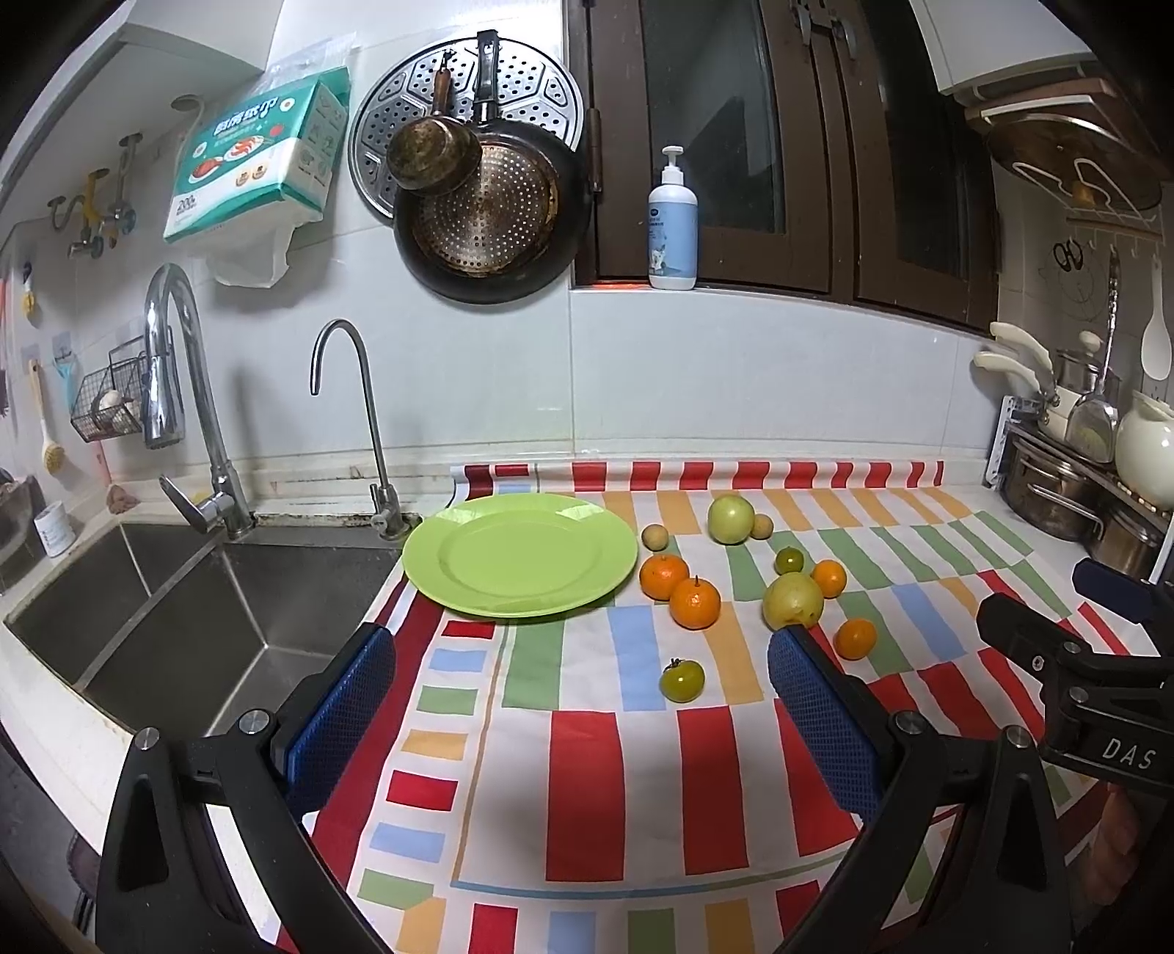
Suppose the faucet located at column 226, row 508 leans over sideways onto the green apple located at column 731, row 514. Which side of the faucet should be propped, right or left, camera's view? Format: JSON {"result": "right"}
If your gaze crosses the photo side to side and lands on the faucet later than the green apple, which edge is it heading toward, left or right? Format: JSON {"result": "left"}
